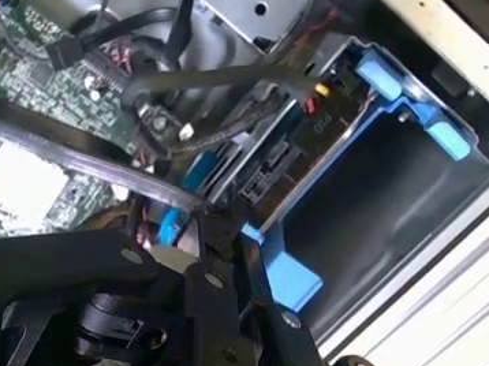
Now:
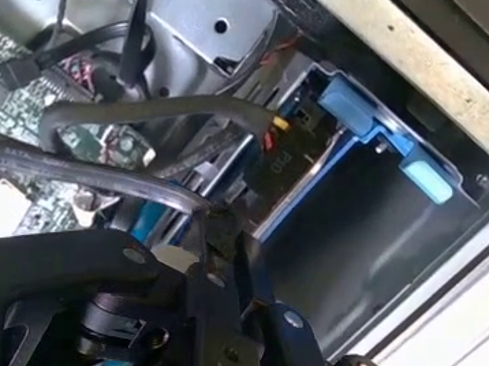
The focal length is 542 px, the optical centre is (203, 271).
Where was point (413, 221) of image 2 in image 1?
[433, 182]
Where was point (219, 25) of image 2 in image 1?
[259, 8]
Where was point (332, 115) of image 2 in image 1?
[367, 82]
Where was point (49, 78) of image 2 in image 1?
[90, 61]
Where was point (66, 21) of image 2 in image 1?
[107, 7]
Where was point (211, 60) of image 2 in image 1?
[250, 40]
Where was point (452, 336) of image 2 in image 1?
[459, 308]
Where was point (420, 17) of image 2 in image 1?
out of view
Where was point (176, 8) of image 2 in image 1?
out of view
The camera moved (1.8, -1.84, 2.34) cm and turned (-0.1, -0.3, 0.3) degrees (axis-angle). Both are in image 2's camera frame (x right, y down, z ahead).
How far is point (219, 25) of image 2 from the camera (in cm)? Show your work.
In image 1: (259, 8)
Lens distortion: small
Corrected for the turn = (259, 8) rotated by (0.1, 0.3, -0.3) degrees = (261, 6)
Shift in x = 261 - 219 = 42 px
Pixels from centre = 261 - 203 = 58 px
Depth = (focal length · move right - pixels from centre · move ahead) / shift = (542 · 1.8 - 58 · 2.34) / 42 = (975.6 - 135.72) / 42 = 839.88 / 42 = 20.0 cm
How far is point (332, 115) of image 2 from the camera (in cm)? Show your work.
In image 1: (367, 82)
Lens distortion: small
Corrected for the turn = (367, 82) rotated by (0.1, 0.3, -0.3) degrees = (369, 80)
Shift in x = 369 - 332 = 37 px
Pixels from centre = 369 - 203 = 166 px
Depth = (focal length · move right - pixels from centre · move ahead) / shift = (542 · 1.8 - 166 · 2.34) / 37 = (975.6 - 388.44) / 37 = 587.16 / 37 = 15.9 cm
